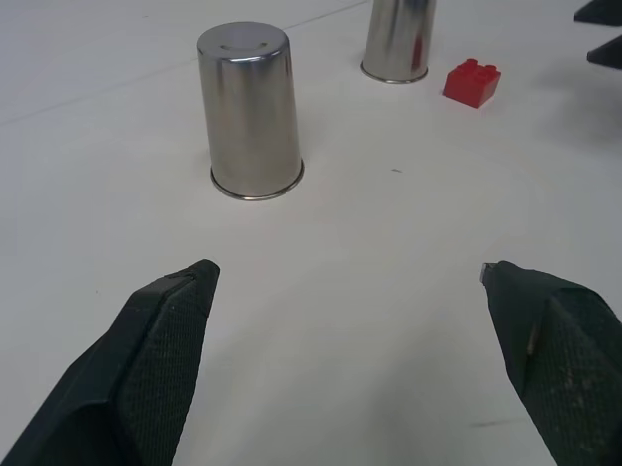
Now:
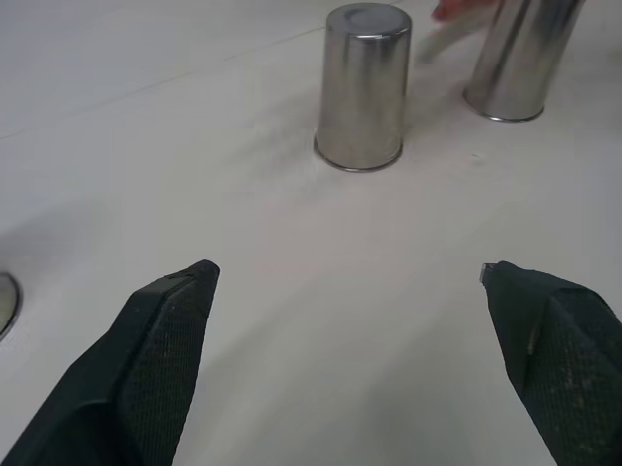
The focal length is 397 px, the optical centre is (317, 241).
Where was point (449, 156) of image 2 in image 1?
[354, 173]
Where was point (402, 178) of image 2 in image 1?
[305, 201]
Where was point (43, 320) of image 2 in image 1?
out of view
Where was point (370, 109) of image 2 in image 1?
[258, 133]
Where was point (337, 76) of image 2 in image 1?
[217, 102]
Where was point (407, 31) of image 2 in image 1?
[286, 50]
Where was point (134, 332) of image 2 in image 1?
on the gripper
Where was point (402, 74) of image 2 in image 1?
[289, 94]
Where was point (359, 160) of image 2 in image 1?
[258, 186]
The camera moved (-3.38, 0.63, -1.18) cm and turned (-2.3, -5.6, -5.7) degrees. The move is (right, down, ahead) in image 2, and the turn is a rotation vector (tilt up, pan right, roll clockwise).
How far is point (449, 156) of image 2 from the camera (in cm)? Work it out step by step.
Match in image 1: (354, 173)
Lens distortion: small
Without the rotation = (354, 173) rotated by (2.3, 5.6, 5.7) degrees = (402, 161)
Shift in x = 402 - 449 = -47 px
Pixels from centre = 402 - 317 = 85 px
Depth = (focal length * move right - pixels from centre * move ahead) / shift = (397 * (-3.38) - 85 * (-1.18)) / (-47) = (-1341.86 - (-100.3)) / (-47) = -1241.56 / (-47) = 26.4 cm
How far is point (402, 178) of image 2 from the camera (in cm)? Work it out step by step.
Match in image 1: (305, 201)
Lens distortion: small
Without the rotation = (305, 201) rotated by (2.3, 5.6, 5.7) degrees = (349, 186)
Shift in x = 349 - 402 = -53 px
Pixels from centre = 349 - 317 = 32 px
Depth = (focal length * move right - pixels from centre * move ahead) / shift = (397 * (-3.38) - 32 * (-1.18)) / (-53) = (-1341.86 - (-37.76)) / (-53) = -1304.1 / (-53) = 24.6 cm
